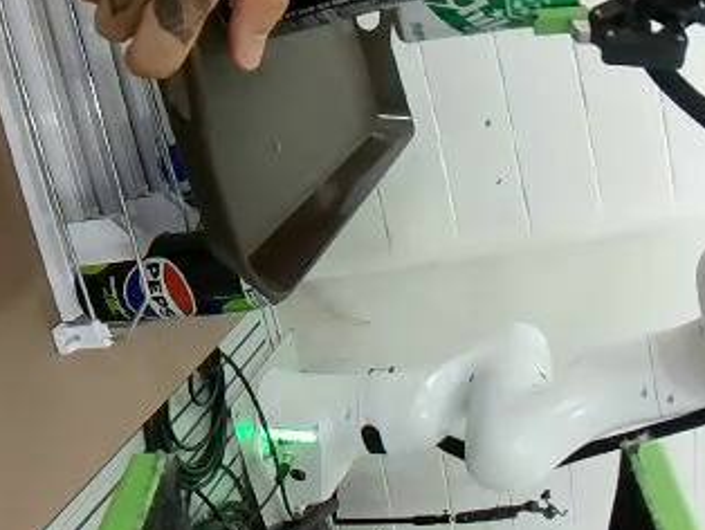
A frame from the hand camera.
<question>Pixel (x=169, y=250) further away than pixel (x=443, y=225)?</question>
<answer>No</answer>
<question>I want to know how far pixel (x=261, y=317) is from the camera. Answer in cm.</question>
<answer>Around 112.3 cm</answer>
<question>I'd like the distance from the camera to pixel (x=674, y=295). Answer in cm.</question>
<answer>Around 203.3 cm</answer>
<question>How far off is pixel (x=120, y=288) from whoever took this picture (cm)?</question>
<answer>Around 50.6 cm</answer>
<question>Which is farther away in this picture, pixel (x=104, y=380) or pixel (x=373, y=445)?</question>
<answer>Pixel (x=373, y=445)</answer>
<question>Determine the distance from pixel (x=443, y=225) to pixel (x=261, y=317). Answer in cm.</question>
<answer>Around 110.7 cm</answer>
